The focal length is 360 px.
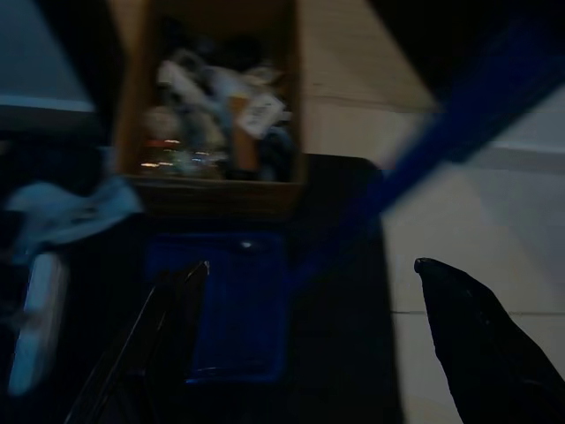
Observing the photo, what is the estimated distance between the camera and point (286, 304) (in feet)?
1.99

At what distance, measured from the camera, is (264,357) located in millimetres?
568

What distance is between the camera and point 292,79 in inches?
26.52

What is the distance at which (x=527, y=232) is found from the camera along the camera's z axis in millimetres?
744

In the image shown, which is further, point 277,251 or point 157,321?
point 277,251

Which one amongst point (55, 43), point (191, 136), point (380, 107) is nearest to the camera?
point (55, 43)

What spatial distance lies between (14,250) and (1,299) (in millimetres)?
82

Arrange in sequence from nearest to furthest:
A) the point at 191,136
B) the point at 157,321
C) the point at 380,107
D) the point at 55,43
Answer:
the point at 157,321 → the point at 55,43 → the point at 191,136 → the point at 380,107

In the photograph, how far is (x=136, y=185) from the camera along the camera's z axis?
0.51 meters

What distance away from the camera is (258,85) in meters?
0.73

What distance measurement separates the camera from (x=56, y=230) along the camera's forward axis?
612mm

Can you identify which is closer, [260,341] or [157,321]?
[157,321]

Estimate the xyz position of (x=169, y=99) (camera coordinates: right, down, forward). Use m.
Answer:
(-0.199, -0.188, 0.639)

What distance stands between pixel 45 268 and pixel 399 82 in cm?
82.8

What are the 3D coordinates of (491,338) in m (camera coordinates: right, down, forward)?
(0.044, 0.028, 0.072)

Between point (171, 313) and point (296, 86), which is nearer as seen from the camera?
point (171, 313)

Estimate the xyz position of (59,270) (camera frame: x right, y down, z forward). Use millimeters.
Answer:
(-367, 113, 587)

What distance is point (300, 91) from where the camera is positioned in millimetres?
608

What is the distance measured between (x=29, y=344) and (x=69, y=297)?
8.2 centimetres

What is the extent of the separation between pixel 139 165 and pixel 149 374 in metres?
0.57

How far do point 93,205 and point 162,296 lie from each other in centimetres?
61.7

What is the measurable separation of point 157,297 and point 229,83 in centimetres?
60.3

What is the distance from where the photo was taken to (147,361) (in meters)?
0.07
